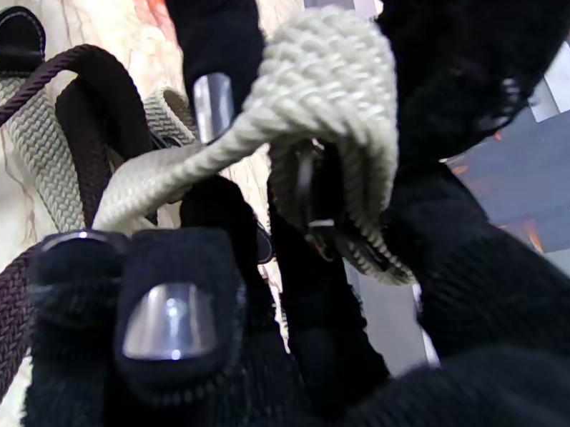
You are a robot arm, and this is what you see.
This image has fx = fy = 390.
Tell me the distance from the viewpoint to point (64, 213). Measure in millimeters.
Maybe 217 millimeters.
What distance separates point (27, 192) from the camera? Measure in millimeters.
Close to 208 millimeters.
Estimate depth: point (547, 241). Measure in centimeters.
The depth is 35.7 centimeters.
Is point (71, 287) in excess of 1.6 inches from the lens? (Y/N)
Y
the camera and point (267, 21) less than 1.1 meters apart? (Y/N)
Y
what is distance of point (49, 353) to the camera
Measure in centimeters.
5.5 centimeters from the camera.
